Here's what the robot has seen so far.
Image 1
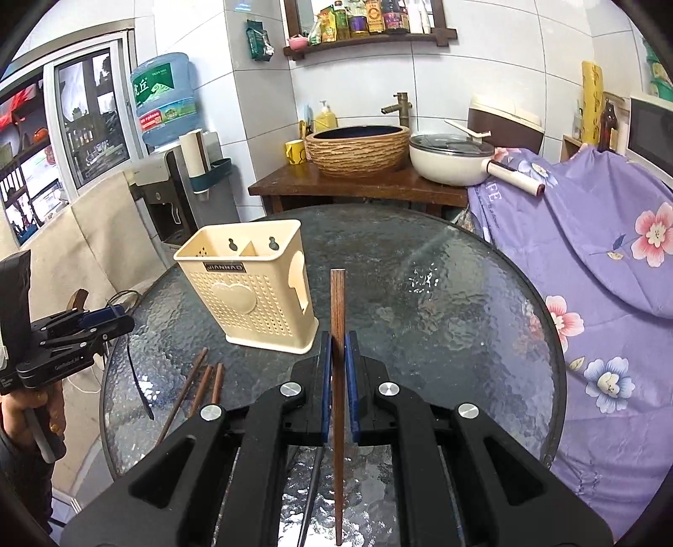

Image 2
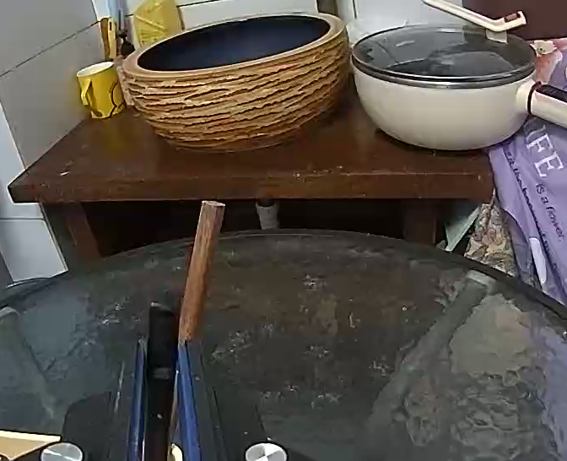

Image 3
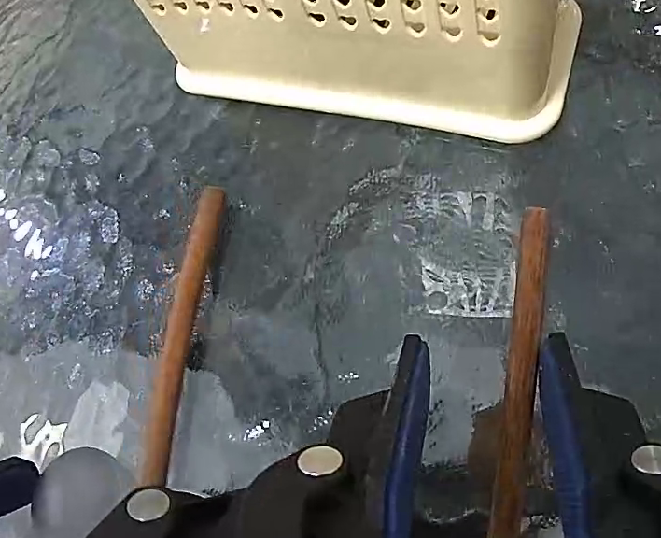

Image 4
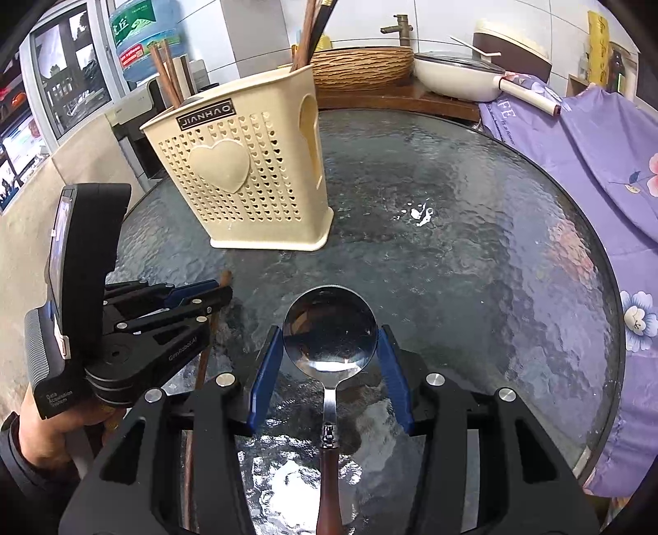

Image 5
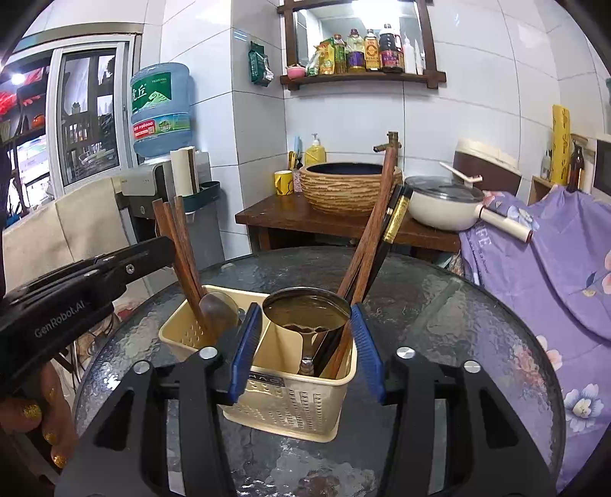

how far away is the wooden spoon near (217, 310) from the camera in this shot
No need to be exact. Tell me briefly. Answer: It's 7 inches away.
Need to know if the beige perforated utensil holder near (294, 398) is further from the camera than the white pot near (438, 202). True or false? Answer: False
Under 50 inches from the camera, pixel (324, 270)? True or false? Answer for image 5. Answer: True
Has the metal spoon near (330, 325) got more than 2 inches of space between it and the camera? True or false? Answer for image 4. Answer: True
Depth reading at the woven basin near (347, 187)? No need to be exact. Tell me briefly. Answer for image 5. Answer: It's roughly 27 inches from the lens.
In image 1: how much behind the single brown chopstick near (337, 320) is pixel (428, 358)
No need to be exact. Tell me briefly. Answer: Estimated 7 inches.
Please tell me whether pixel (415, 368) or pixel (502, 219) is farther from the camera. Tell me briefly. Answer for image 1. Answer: Pixel (502, 219) is more distant.
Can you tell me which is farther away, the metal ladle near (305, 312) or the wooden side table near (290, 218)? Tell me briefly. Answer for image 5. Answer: The more distant is the wooden side table.
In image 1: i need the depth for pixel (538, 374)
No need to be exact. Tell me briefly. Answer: It's 9 inches away.
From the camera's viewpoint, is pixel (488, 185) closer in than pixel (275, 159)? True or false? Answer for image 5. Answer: True
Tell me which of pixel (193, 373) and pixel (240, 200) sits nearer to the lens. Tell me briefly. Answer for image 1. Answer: It's pixel (193, 373).
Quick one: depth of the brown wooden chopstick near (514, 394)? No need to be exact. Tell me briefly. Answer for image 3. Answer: Approximately 5 inches.
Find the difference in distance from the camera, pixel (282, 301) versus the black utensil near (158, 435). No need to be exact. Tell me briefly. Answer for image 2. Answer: Roughly 16 inches farther from the camera.
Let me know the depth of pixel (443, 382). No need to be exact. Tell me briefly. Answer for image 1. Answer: Pixel (443, 382) sits about 10 inches away.
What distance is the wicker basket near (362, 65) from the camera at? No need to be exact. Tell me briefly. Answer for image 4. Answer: Depth: 22 inches.
